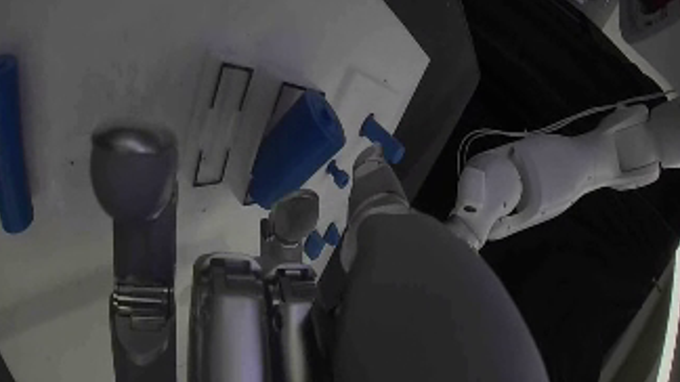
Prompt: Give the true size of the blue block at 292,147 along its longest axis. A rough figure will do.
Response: 6 cm

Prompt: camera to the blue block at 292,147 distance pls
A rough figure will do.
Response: 15 cm

